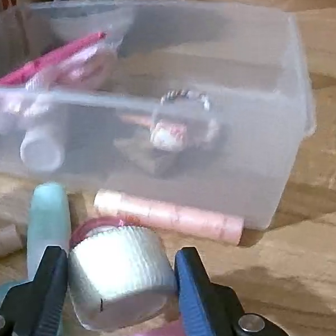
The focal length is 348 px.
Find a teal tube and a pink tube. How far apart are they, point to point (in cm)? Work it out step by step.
Teal tube: pixel (49, 227), depth ≈ 18.4 cm
Pink tube: pixel (170, 218), depth ≈ 18.1 cm
Gap across the image ≈ 6.5 cm
Depth gap = 18.4 - 18.1 = 0.3 cm
Distance = √(gap across the image² + depth gap²) = √(6.5² + 0.3²) = 6.5 cm
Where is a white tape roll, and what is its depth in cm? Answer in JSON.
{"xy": [119, 277], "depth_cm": 10.7}
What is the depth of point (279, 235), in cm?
17.5
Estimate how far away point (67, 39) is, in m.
0.316
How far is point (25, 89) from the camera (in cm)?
17.2
